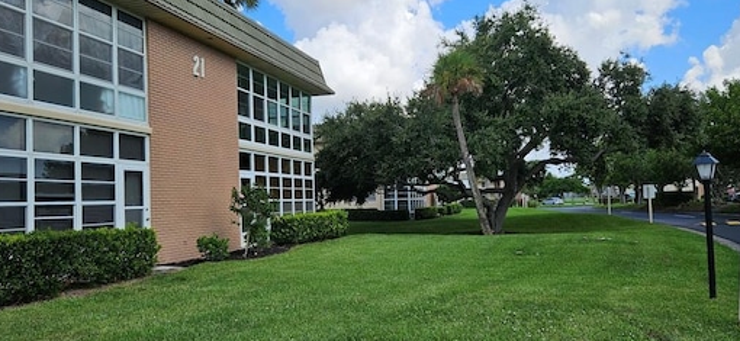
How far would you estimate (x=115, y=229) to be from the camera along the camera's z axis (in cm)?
972

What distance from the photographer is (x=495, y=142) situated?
70.9ft

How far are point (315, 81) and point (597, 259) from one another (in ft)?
35.5

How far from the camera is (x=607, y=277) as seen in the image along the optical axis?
9.04 m

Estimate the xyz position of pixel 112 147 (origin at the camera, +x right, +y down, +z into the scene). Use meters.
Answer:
(-4.79, -0.43, 10.66)

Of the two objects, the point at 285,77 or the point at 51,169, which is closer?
the point at 51,169

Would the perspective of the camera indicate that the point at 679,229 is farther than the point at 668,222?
No

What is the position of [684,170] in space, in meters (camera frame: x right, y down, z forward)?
(22.68, 0.00, 41.01)

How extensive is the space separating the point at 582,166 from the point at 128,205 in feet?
60.4

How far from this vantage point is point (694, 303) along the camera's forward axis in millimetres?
7013

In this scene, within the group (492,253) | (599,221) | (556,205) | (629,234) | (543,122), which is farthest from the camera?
(556,205)

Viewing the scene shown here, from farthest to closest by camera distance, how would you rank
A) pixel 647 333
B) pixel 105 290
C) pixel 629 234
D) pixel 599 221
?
pixel 599 221 → pixel 629 234 → pixel 105 290 → pixel 647 333

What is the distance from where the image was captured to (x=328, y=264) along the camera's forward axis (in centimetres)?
1098

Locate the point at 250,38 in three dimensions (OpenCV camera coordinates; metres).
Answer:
(-3.14, -3.47, 14.97)

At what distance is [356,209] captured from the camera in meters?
39.3

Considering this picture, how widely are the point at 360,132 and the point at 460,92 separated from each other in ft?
18.9

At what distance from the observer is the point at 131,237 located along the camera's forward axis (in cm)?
994

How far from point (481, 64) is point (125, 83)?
15.1 metres

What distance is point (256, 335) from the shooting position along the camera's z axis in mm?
5584

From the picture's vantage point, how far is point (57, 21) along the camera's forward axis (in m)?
9.62

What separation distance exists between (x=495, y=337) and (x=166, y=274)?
686cm

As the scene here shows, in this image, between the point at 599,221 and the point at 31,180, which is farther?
the point at 599,221

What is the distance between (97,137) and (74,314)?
4.40 meters
